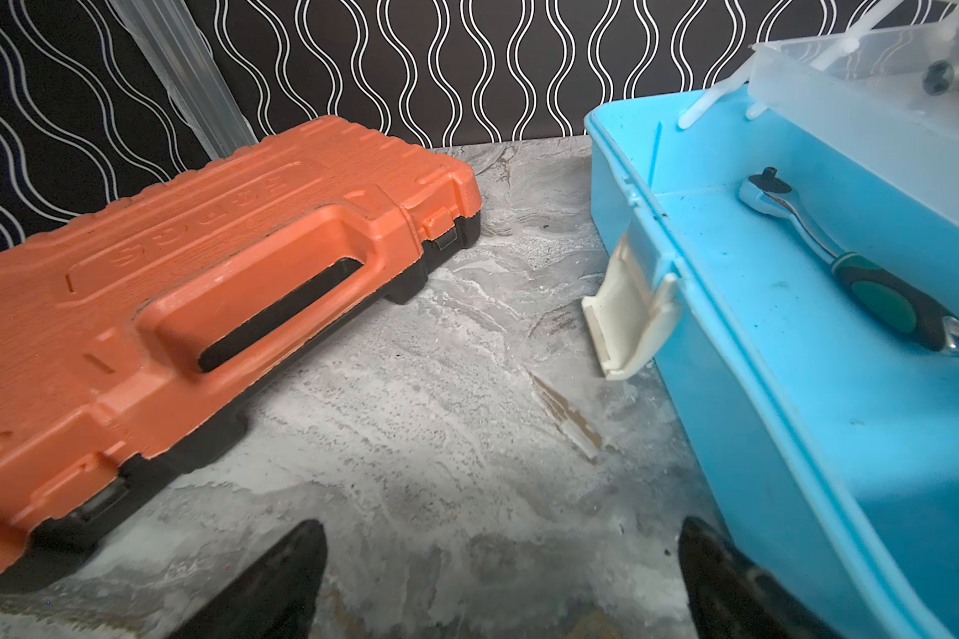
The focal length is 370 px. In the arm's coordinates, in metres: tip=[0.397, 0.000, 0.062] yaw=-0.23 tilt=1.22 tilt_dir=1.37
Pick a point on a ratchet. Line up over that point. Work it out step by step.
Ratchet: at (843, 264)
Going straight down, the gripper lands at: (519, 554)
Error right in the picture ~ 0.188 m
Error up in the picture ~ 0.127 m
Picture right, in the arm's axes = (cos(yaw), sin(yaw)) = (cos(-0.23), sin(-0.23)) = (0.974, -0.228)
Picture up, in the arm's axes = (-sin(yaw), cos(yaw)) = (0.228, 0.974)
Move = error right * picture right + error up * picture up = 0.188 * (0.974, -0.228) + 0.127 * (0.228, 0.974) = (0.212, 0.081) m
New position = tip + move = (0.397, 0.000) + (0.212, 0.081) = (0.609, 0.081) m
Length of the move = sqrt(0.212**2 + 0.081**2) = 0.227 m
Lined up before moving (within 0.02 m)? 0.227 >= 0.02, so no
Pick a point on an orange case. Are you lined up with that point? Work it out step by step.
Orange case: at (184, 274)
Going straight down, the gripper lands at: (519, 554)
Error right in the picture ~ -0.161 m
Error up in the picture ~ 0.102 m
Picture right, in the arm's axes = (cos(yaw), sin(yaw)) = (cos(-0.23), sin(-0.23)) = (0.974, -0.228)
Picture up, in the arm's axes = (-sin(yaw), cos(yaw)) = (0.228, 0.974)
Move = error right * picture right + error up * picture up = -0.161 * (0.974, -0.228) + 0.102 * (0.228, 0.974) = (-0.134, 0.136) m
New position = tip + move = (0.397, 0.000) + (-0.134, 0.136) = (0.263, 0.136) m
Length of the move = sqrt((-0.134)**2 + 0.136**2) = 0.191 m
Lined up (within 0.02 m)? 0.191 >= 0.02, so no
